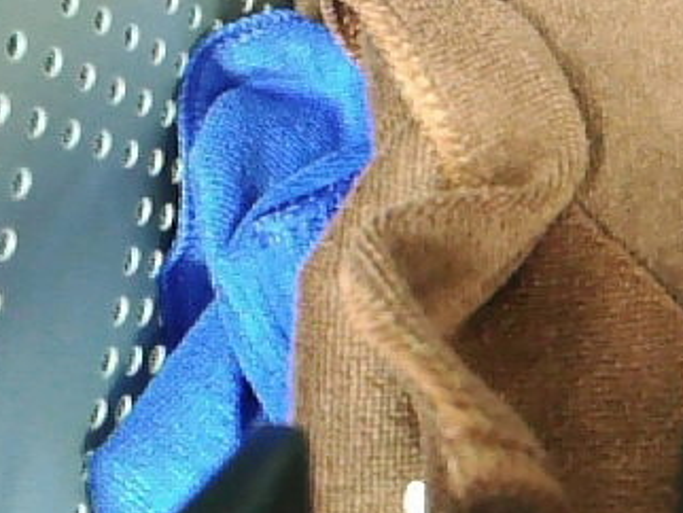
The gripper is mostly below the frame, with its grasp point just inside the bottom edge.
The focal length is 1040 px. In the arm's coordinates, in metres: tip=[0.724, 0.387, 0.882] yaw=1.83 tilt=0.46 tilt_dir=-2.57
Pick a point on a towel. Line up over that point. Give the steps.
Towel: pixel (667, 187)
Going straight down, the gripper lands at: (489, 497)
Gap right in the picture ~ 0.023 m
Gap up in the picture ~ 0.043 m
Picture right, in the arm's axes = (cos(yaw), sin(yaw)) = (cos(1.83), sin(1.83)) = (-0.256, 0.967)
Picture up, in the arm's axes = (-sin(yaw), cos(yaw)) = (-0.967, -0.256)
Move = gap right * picture right + gap up * picture up = 0.023 * (-0.256, 0.967) + 0.043 * (-0.967, -0.256) = (-0.047, 0.011) m
Goal = tip + move = (0.724, 0.387) + (-0.047, 0.011) = (0.677, 0.398) m
Distance to move = sqrt((-0.047)**2 + 0.011**2) = 0.048 m
Lined up before moving (within 0.02 m)? 0.048 >= 0.02, so no
